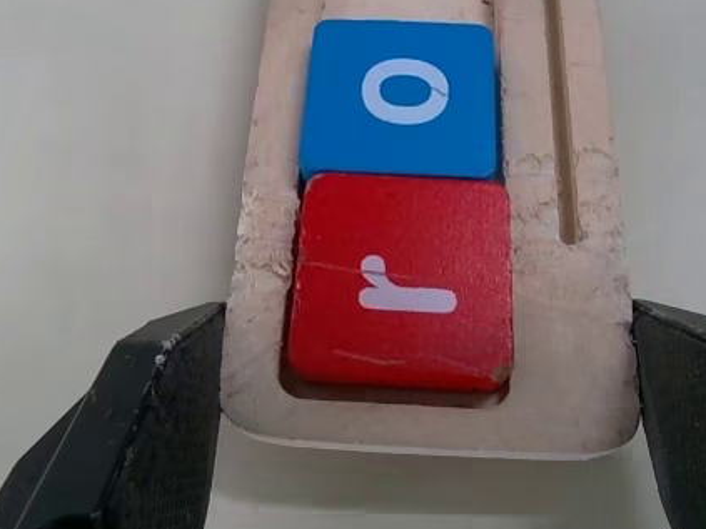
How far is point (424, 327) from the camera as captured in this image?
0.292ft

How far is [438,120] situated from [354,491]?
2.25 inches

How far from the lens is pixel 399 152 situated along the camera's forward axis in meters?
0.098

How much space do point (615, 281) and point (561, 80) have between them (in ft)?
0.119

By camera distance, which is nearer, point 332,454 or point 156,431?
point 156,431

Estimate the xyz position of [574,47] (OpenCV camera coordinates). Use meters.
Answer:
(0.037, -0.037, 0.110)

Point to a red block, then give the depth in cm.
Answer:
[401,282], 9.2 cm

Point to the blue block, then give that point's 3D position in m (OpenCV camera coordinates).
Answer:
(401, 95), at (0.007, -0.026, 0.102)

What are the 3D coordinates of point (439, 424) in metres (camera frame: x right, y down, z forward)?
(0.012, 0.022, 0.089)

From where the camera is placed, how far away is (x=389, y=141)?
3.88 inches

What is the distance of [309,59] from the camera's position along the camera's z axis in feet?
0.352

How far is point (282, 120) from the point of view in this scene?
4.18 inches

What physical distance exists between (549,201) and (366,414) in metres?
0.043

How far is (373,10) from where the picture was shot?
0.380ft

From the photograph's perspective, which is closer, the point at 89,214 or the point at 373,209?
the point at 373,209

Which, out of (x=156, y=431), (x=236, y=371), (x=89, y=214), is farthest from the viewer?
(x=89, y=214)

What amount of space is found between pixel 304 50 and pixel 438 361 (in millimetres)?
58

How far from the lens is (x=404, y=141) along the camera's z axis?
9.9 centimetres

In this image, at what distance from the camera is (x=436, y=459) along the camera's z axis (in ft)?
0.326
